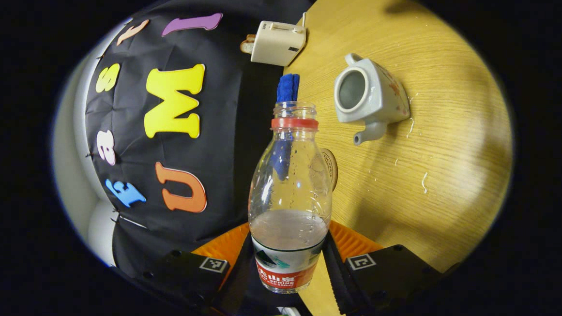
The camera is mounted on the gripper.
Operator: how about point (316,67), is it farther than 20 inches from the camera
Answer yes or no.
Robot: no
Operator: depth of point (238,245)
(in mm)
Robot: about 91 millimetres
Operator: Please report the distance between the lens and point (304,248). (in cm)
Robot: about 8.5 centimetres
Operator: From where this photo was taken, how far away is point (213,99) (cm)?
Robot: about 52.2 centimetres
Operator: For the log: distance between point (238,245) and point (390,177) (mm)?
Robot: about 194 millimetres
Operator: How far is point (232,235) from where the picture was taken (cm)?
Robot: about 10.4 centimetres
